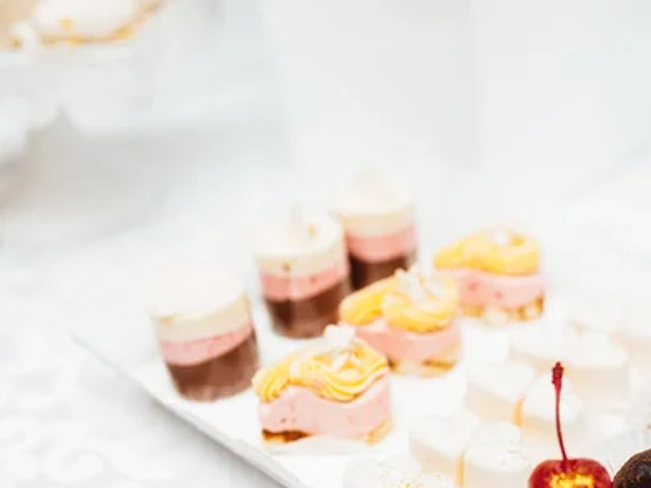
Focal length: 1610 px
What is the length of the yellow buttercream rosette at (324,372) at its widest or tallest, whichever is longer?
~5.1 cm

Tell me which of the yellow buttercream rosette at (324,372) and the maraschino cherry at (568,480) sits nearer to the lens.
The maraschino cherry

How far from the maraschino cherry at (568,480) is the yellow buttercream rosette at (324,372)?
~14.8 cm

